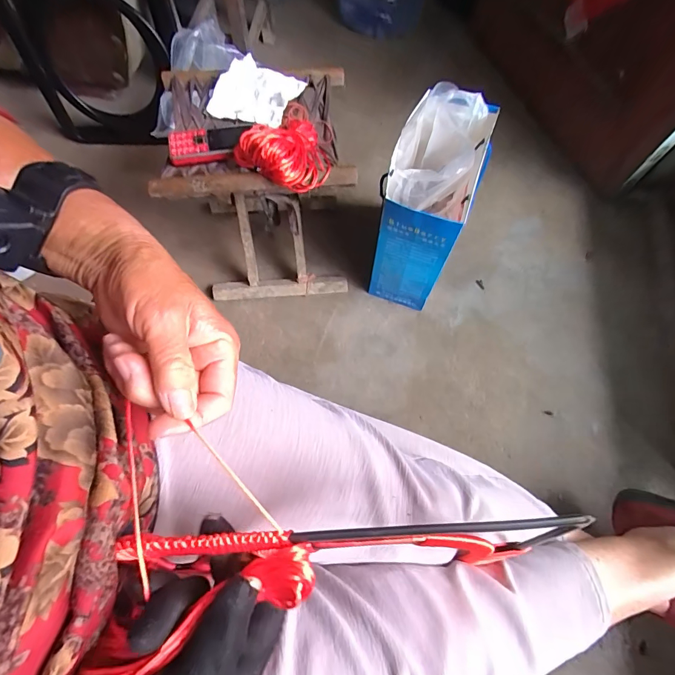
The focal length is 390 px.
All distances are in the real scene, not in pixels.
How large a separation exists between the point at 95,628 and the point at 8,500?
0.089 meters

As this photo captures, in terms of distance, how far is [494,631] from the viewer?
336 millimetres

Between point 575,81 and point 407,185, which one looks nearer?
point 407,185

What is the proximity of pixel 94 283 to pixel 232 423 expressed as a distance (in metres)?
0.134

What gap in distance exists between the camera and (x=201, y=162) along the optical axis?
533 mm

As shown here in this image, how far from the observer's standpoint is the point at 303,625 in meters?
0.300

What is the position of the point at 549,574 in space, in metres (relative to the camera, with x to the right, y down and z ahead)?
(0.223, 0.249, 0.405)

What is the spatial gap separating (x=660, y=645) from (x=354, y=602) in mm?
580

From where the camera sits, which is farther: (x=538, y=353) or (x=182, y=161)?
(x=538, y=353)

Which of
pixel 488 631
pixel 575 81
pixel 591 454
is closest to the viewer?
pixel 488 631

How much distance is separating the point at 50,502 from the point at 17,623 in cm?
4.9

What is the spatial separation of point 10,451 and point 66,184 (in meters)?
0.169

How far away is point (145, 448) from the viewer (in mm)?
250

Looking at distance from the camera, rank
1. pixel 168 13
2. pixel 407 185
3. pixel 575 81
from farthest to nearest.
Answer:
pixel 575 81 → pixel 168 13 → pixel 407 185

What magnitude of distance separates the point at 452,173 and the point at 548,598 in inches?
20.53

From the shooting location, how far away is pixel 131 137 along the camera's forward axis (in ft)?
3.124

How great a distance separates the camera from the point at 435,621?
31.8 cm

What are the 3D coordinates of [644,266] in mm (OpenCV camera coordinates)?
(653, -150, 819)

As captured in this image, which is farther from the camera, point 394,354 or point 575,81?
point 575,81

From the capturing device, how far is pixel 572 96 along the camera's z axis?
887 mm

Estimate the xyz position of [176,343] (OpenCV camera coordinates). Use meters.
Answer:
(-0.090, 0.003, 0.216)

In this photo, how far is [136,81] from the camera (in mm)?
995

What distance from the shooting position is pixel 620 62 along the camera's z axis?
0.791m
